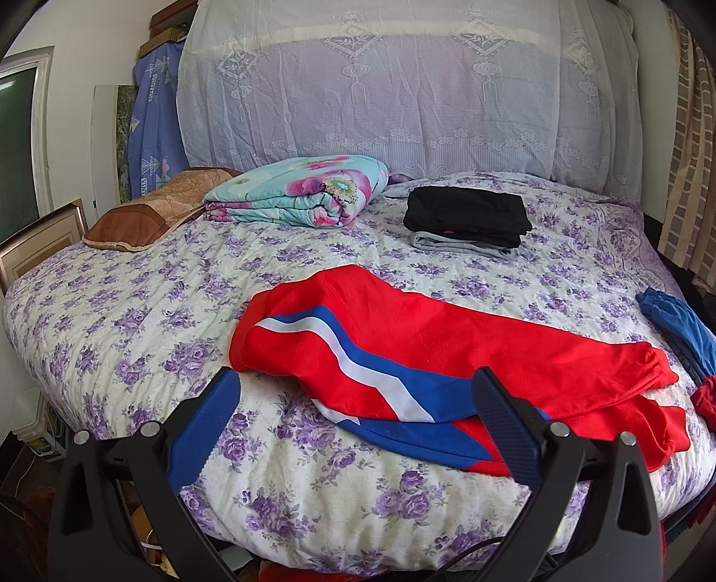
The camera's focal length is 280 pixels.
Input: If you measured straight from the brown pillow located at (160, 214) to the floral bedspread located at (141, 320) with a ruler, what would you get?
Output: 44.7 cm
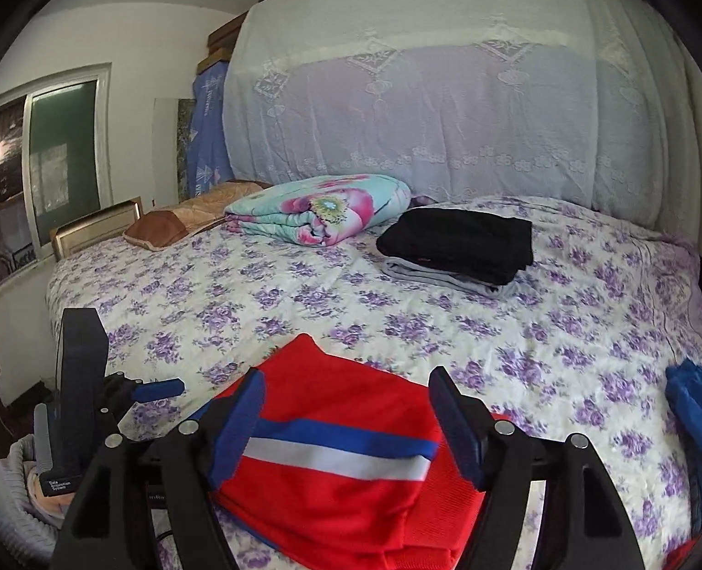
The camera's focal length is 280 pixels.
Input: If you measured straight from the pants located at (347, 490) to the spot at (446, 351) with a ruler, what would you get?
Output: 21.8 cm
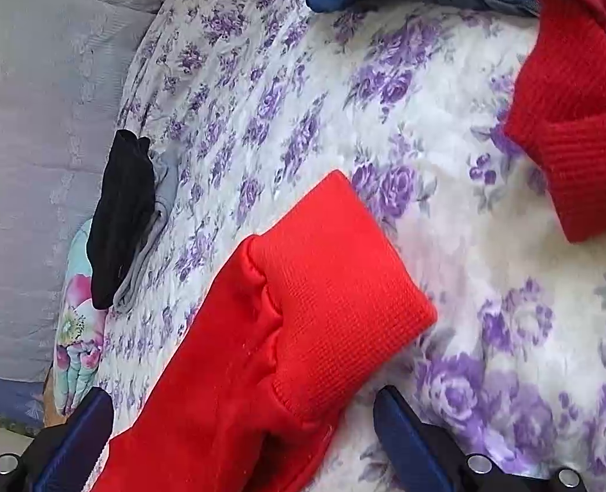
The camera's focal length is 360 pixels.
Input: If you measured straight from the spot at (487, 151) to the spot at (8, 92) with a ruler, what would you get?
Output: 97.4 cm
